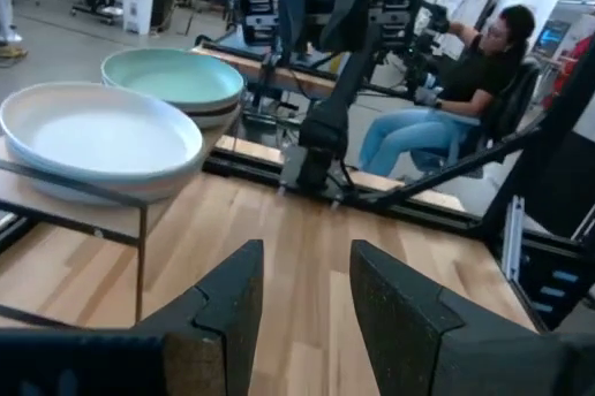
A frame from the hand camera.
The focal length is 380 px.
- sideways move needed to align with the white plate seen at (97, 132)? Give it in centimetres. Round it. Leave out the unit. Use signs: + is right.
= -20
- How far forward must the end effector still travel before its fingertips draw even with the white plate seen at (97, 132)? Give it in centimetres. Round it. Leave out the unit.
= 29
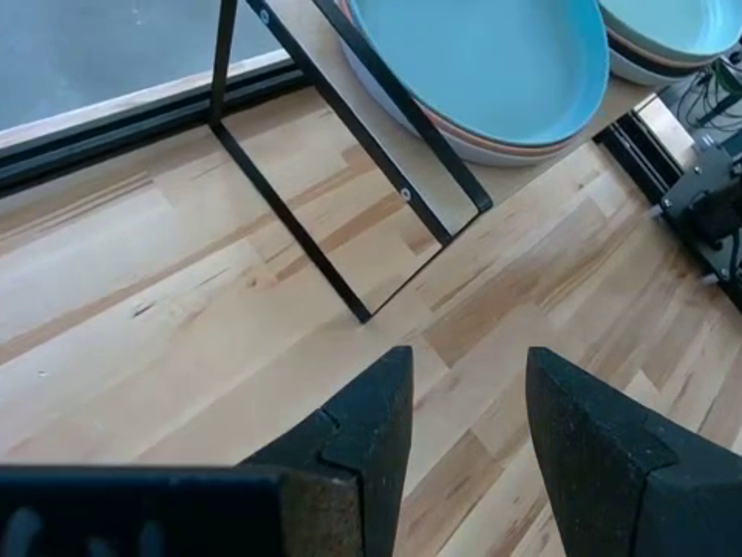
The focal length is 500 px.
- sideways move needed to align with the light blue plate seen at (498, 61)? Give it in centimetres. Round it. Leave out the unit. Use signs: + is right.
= 3
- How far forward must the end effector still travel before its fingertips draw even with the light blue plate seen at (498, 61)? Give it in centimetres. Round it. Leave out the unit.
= 25
